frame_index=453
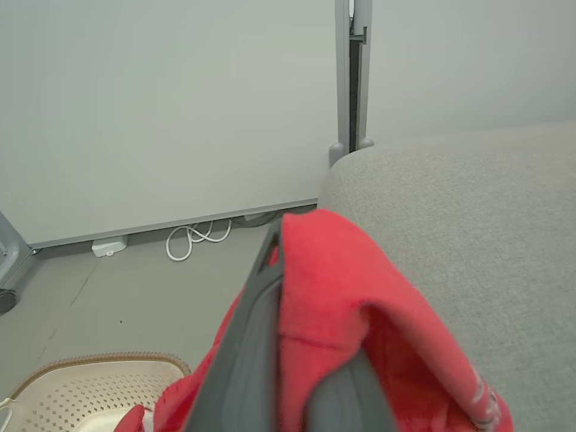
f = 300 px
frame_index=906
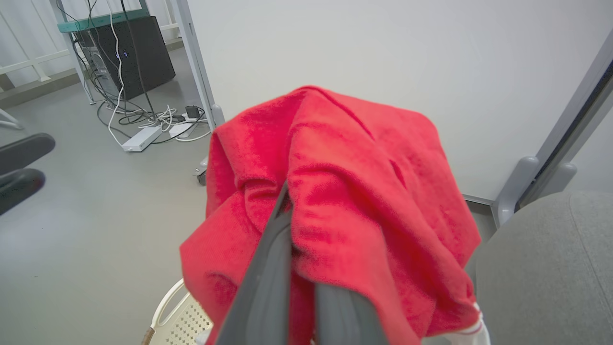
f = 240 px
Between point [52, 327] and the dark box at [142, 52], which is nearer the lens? point [52, 327]
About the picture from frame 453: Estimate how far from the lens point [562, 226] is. 264mm
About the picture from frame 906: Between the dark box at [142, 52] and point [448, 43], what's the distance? 1917mm
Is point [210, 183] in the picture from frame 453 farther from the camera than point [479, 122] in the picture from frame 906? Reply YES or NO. YES
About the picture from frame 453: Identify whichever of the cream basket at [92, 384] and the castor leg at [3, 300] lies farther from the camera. the castor leg
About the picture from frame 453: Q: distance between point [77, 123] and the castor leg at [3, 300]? 513mm
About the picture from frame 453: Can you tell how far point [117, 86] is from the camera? 634mm
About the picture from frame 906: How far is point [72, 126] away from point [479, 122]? 1990mm
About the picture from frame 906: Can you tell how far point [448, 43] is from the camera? 481mm
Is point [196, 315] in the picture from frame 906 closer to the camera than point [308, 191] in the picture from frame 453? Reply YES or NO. YES
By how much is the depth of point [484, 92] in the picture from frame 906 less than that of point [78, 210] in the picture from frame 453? 303mm
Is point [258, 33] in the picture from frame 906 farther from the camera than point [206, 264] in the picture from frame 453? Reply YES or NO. NO
